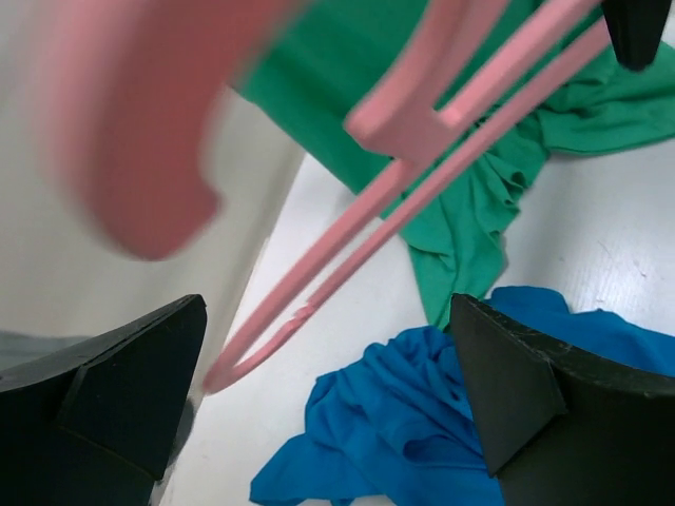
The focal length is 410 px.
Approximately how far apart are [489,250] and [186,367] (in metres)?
0.348

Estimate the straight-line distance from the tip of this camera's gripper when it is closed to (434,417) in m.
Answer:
0.236

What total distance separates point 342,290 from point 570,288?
0.885ft

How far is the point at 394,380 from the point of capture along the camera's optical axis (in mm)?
369

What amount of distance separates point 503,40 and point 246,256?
504 mm

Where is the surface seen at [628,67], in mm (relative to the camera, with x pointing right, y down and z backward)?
(98, -65, -139)

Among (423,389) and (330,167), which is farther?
(330,167)

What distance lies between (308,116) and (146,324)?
410 mm

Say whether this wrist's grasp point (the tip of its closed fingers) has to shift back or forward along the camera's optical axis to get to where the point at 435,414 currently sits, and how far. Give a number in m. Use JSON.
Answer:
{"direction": "forward", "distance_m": 0.190}

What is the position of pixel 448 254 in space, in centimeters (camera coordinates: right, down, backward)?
(11.5, -0.5, -44.0)

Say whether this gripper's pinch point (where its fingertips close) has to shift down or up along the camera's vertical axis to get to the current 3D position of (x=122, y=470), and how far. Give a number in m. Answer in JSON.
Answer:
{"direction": "down", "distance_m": 0.033}

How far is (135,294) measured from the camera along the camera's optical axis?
595mm

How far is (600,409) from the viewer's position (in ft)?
0.208

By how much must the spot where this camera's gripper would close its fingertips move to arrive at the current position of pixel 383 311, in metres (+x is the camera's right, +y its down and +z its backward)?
(0.056, 0.045, -0.335)

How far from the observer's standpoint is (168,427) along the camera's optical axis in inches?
4.73

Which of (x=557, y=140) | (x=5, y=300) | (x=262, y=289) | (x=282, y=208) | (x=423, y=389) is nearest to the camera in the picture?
(x=423, y=389)

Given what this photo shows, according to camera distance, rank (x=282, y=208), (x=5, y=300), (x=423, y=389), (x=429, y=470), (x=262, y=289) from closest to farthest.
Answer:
(x=429, y=470) → (x=423, y=389) → (x=5, y=300) → (x=262, y=289) → (x=282, y=208)

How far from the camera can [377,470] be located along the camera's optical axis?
352mm

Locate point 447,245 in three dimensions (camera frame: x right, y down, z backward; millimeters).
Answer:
(116, -15, -446)

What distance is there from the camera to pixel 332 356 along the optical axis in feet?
1.665

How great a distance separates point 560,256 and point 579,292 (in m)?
0.038

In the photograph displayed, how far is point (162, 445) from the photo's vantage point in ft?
0.383

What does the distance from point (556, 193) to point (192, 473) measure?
0.599 m

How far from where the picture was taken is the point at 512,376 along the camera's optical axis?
96 mm

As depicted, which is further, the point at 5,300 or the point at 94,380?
the point at 5,300

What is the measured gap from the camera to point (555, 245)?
38.3 centimetres
